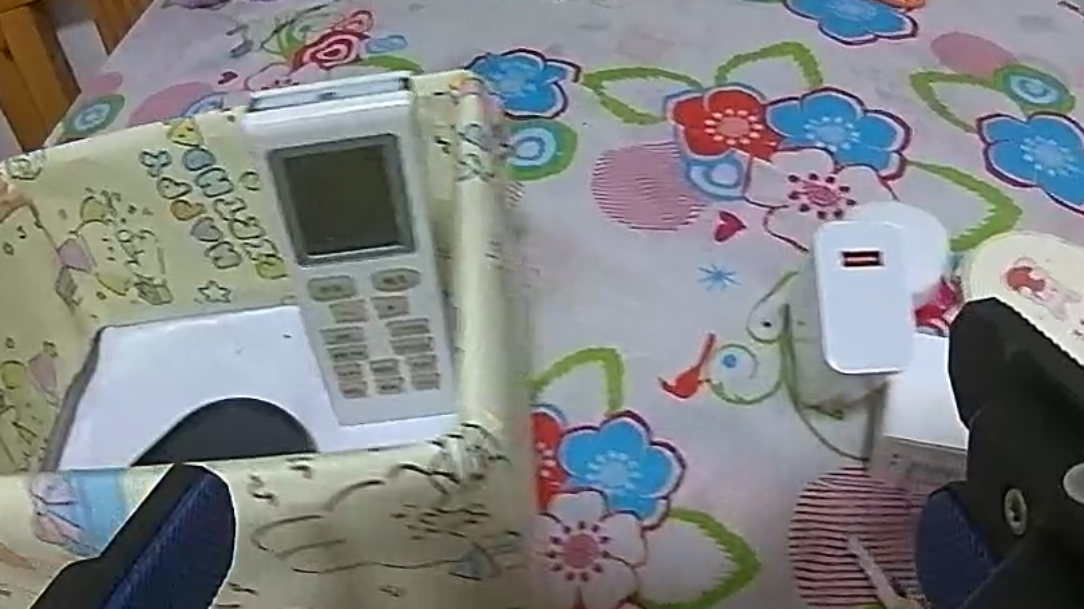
The answer for where the yellow patterned box located at x=363, y=550 is vertically in the image relative to the white remote located at x=333, y=145 is down.
To sit at the horizontal centre of the frame, the white remote located at x=333, y=145 should move right.
Centring the yellow patterned box located at x=363, y=550 horizontally in the photo means moving it to the right.
